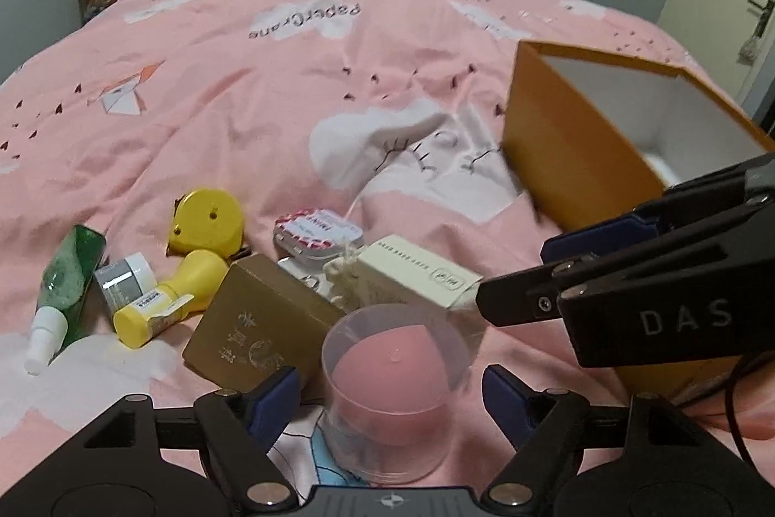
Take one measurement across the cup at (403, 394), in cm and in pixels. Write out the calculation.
True size ≈ 5.1 cm
Endpoints: (326, 394), (457, 394)
Size in pixels = 457 - 326 = 131 px
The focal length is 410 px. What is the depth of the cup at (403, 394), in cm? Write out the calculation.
Depth = focal length * true size / size in pixels = 410 * 5.1 / 131 = 16.0 cm
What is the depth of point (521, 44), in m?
0.307
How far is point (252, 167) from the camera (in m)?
0.308
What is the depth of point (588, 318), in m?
0.089
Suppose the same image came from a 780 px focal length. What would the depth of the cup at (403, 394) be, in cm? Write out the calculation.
Depth = focal length * true size / size in pixels = 780 * 5.1 / 131 = 30.4 cm
